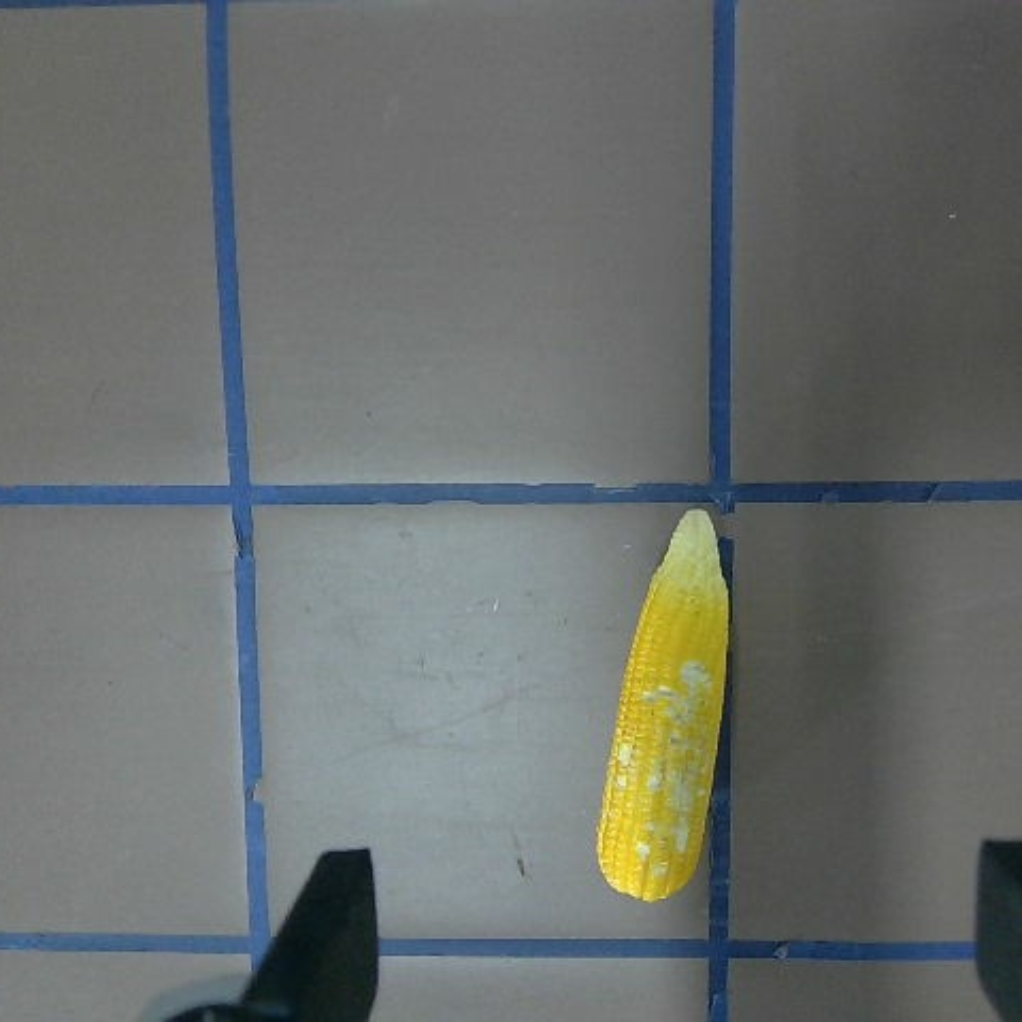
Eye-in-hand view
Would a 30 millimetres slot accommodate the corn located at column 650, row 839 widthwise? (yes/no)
no

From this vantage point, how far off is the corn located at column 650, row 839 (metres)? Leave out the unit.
0.456

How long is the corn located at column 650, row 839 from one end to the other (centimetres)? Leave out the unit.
18.4

